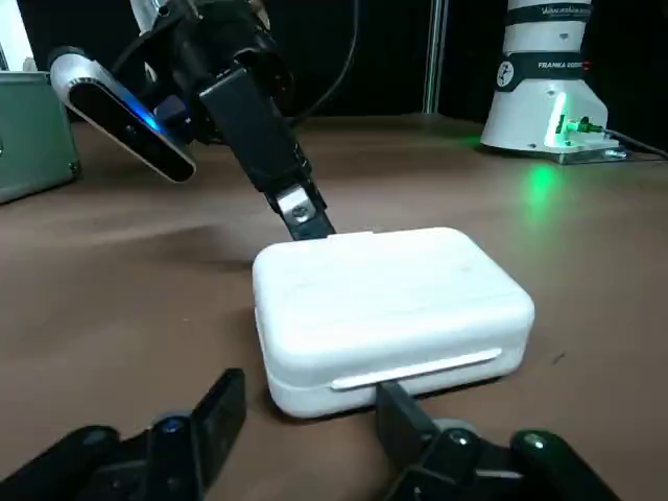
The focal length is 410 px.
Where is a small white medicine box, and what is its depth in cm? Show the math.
Position in the image: (358, 310)
Opposite edges: (260, 337), (518, 286)
Apparent span = sqrt((518 - 260)^2 + (337 - 286)^2) = 263 px
Physical span ≈ 10.6 cm
Distance from the camera = focal length * physical span / apparent span = 410 * 10.6 / 263 = 16.5 cm
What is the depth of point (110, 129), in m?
0.208
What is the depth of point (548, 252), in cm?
30.1
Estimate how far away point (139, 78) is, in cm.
22.7
